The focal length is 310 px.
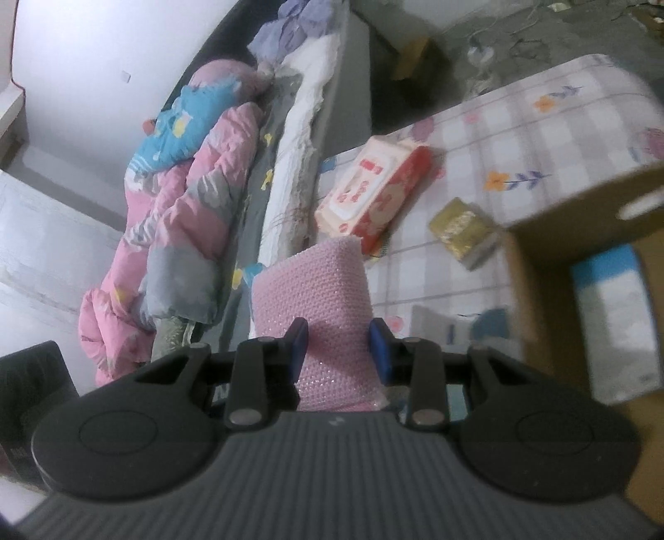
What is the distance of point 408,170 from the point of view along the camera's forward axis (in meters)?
0.420

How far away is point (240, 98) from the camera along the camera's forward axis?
3.385 feet

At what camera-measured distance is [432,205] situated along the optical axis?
15.58 inches

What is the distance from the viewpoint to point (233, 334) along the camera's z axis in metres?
0.575

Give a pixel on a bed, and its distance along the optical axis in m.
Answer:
(290, 175), 0.614 m

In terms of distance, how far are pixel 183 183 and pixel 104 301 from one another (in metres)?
0.648

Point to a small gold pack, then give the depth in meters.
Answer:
(461, 229), 0.343 meters

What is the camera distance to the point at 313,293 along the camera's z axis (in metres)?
0.142

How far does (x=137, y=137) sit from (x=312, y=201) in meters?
2.874

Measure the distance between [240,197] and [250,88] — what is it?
0.575m

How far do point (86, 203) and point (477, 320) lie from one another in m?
4.042

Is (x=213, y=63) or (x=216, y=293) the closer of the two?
(x=216, y=293)

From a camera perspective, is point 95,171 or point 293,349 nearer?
point 293,349

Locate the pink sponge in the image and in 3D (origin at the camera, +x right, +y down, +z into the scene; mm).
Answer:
[315,290], at (-10, 16, 142)

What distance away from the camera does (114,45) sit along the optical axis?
1.457m

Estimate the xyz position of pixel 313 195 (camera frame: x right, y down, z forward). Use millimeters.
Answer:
(-46, -120, 599)

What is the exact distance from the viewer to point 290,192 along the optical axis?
582mm

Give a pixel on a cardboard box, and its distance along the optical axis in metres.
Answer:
(581,216), 0.186 metres

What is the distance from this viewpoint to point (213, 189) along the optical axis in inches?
32.18

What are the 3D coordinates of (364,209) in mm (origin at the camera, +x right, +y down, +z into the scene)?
(37, -64, 424)

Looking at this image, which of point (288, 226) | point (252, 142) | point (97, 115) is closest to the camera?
point (288, 226)
